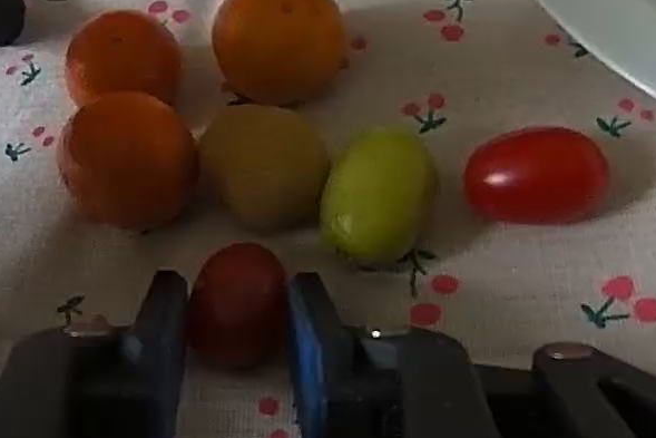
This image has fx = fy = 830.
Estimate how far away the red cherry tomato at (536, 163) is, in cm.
17.3
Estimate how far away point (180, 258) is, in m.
0.18
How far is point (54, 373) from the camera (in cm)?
8.5
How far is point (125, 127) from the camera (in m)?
0.18
